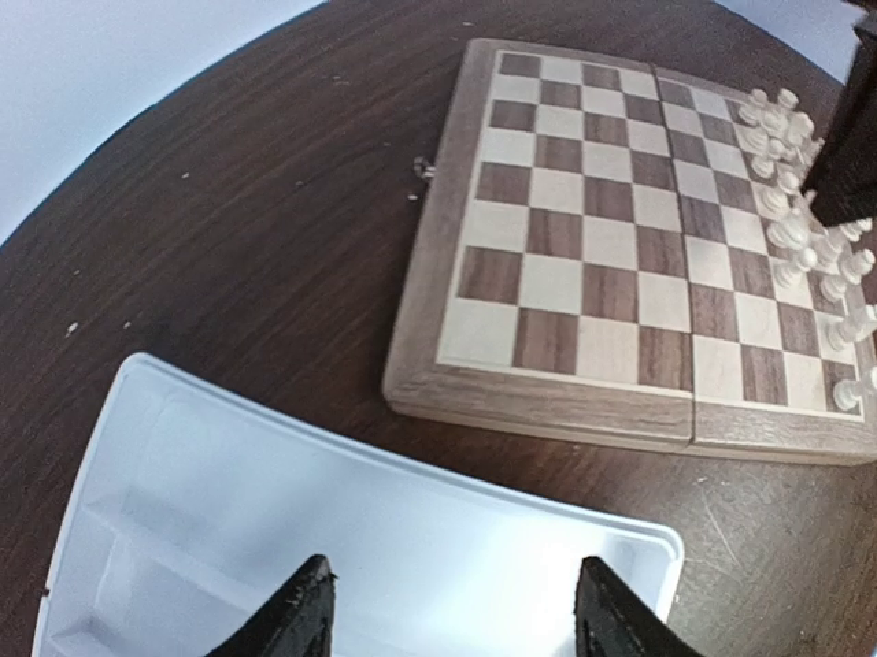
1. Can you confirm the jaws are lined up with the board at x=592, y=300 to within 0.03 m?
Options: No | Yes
No
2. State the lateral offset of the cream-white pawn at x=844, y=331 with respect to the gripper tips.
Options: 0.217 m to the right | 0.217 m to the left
0.217 m to the right
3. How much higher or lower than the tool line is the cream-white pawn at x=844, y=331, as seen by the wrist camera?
0.012 m up
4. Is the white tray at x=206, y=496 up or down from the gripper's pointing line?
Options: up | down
down
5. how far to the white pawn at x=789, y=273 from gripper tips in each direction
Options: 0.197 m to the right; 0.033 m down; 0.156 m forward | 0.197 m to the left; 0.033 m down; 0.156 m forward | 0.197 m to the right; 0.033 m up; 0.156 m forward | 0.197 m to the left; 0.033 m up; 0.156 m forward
0.197 m to the right; 0.033 m up; 0.156 m forward
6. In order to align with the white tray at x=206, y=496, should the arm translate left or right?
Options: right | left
left
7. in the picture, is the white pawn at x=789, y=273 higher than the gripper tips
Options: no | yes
yes
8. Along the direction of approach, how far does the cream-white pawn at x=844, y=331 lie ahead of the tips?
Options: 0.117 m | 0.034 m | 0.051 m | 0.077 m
0.117 m
